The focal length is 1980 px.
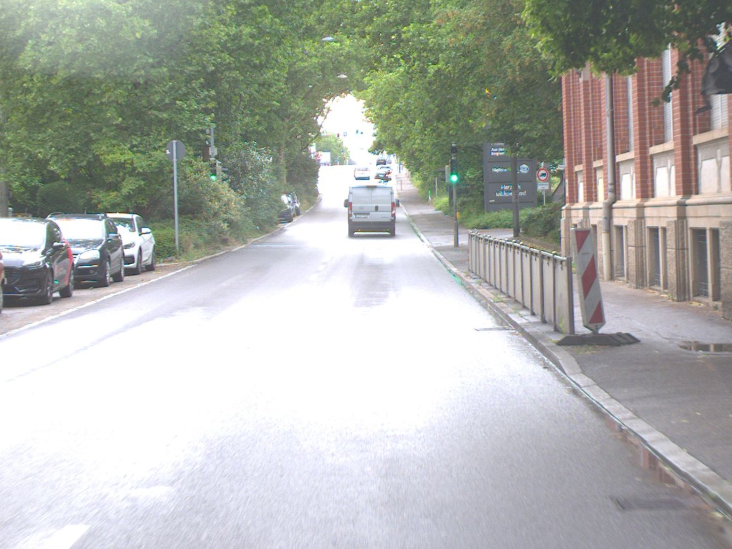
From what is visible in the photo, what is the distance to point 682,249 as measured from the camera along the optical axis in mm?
30010

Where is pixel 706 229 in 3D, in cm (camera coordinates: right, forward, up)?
(470, 2722, 62)

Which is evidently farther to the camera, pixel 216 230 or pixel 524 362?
pixel 216 230

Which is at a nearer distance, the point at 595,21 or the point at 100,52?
the point at 595,21

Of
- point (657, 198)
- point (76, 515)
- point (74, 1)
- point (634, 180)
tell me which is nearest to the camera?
point (76, 515)

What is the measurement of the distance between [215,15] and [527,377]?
37051 mm

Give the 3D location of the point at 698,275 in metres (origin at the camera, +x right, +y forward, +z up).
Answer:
(4.62, 27.49, -0.02)

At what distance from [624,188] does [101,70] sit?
19949 mm

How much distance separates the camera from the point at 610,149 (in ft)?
131

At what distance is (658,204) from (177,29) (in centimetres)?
2422

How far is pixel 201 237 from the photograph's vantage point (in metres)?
53.2

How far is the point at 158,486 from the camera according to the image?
37.3 feet

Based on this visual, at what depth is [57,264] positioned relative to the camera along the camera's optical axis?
33636 mm

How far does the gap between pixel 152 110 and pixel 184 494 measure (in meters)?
44.4

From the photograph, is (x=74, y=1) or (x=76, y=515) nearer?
(x=76, y=515)

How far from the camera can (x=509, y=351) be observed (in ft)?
72.1

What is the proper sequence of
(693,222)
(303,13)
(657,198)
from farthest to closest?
(303,13)
(657,198)
(693,222)

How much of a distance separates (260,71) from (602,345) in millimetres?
52014

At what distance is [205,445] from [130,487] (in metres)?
2.08

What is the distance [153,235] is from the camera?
47.1m

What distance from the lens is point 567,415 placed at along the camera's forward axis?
15360 mm

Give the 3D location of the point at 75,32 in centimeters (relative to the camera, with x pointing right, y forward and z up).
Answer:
(-765, 5233, 635)

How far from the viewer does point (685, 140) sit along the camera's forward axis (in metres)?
31.5
